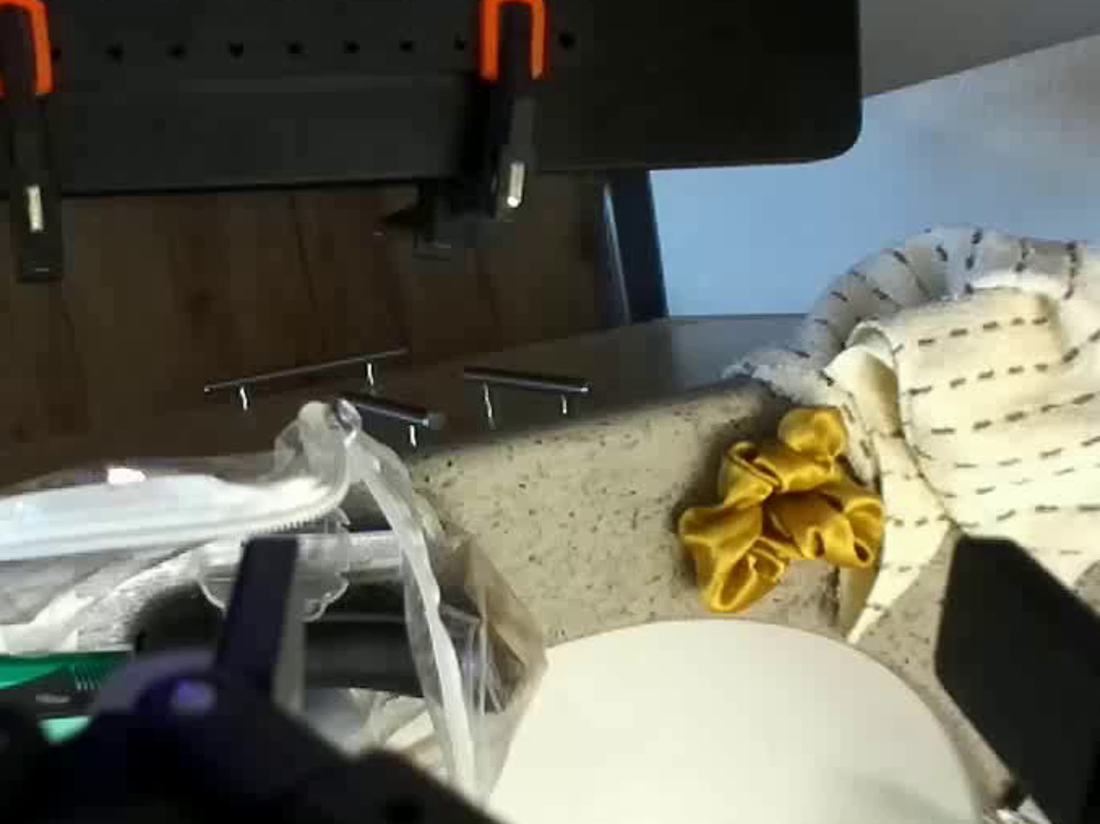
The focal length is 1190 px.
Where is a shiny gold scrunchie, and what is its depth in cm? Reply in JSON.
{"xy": [774, 513], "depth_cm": 54.4}
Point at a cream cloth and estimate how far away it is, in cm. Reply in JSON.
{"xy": [1034, 396], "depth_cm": 54.4}
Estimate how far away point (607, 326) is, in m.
1.472
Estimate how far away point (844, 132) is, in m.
0.593
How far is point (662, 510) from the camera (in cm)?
54.7
